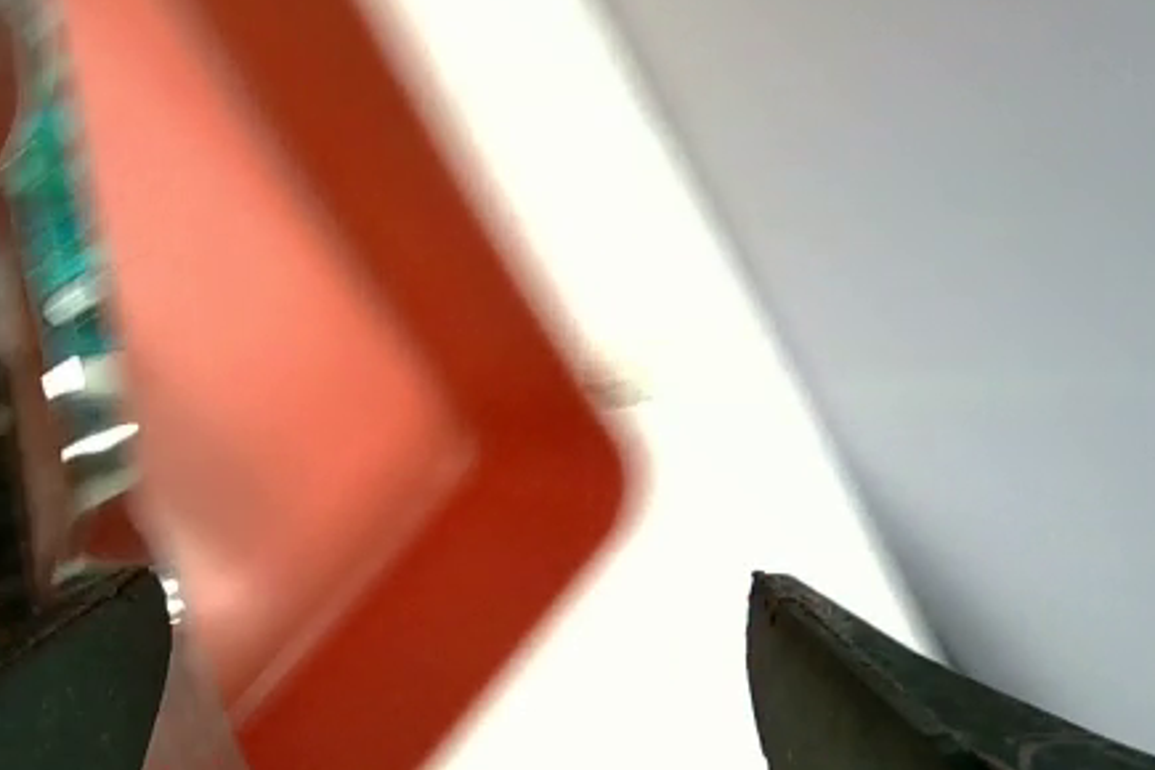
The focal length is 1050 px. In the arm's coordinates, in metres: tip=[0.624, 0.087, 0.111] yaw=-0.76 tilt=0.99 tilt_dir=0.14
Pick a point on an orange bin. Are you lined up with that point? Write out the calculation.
Orange bin: at (383, 465)
Spot straight below the gripper: (162, 503)
Offset right in the image ~ 0.056 m
Offset up in the image ~ 0.002 m
Image right, in the arm's axes = (cos(yaw), sin(yaw)) = (cos(-0.76), sin(-0.76)) = (0.725, -0.689)
Image up, in the arm's axes = (-sin(yaw), cos(yaw)) = (0.689, 0.725)
Move = offset right * image right + offset up * image up = 0.056 * (0.725, -0.689) + 0.002 * (0.689, 0.725) = (0.042, -0.037) m
New position = tip + move = (0.624, 0.087) + (0.042, -0.037) = (0.666, 0.050) m
Distance to move = sqrt(0.042**2 + (-0.037)**2) = 0.056 m
Lined up (within 0.02 m)? 0.056 >= 0.02, so no
